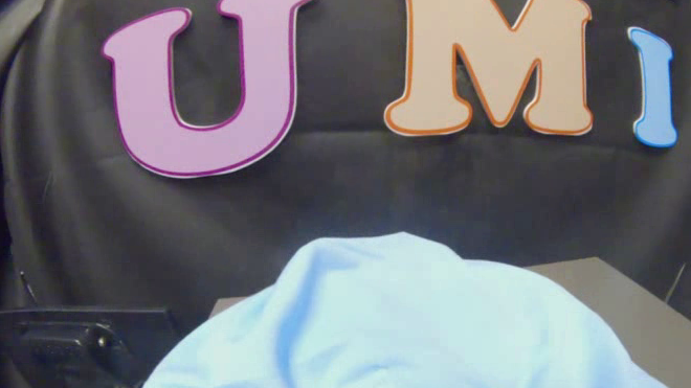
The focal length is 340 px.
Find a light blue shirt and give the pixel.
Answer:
[398, 338]

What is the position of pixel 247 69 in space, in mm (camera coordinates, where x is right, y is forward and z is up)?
(-117, 367, 171)

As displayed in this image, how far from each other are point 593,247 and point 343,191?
0.436m

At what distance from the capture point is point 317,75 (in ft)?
1.226

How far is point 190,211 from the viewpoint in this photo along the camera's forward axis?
1.409 feet

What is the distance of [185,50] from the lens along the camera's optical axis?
36.0cm

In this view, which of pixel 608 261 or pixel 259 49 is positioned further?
pixel 608 261

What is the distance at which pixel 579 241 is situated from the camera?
0.466m

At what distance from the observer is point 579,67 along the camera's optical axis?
37.4 cm

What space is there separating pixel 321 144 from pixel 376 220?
0.129 meters

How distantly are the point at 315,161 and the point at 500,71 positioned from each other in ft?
0.844

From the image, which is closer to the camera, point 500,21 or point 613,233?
point 500,21

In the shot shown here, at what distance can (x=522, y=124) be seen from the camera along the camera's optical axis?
15.75 inches

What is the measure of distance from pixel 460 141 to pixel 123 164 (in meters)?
0.447

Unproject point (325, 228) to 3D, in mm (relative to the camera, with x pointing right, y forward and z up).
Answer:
(-26, 436, -49)

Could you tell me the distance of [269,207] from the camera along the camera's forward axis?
1.403ft

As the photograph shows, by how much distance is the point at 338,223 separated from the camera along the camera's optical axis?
0.434m
